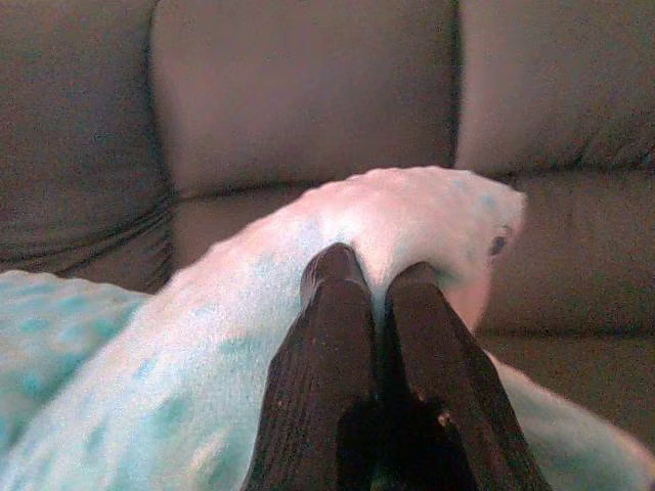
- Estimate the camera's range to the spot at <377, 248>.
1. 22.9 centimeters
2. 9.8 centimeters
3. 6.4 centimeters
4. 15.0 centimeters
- 2
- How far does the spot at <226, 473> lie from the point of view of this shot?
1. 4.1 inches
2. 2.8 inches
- 2
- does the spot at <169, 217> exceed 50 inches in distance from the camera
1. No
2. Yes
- 1
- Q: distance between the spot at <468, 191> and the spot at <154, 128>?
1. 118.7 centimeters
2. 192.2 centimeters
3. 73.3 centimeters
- 3
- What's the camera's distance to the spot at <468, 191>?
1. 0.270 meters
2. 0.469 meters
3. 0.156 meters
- 3
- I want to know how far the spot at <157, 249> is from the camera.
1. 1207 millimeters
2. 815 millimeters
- 2
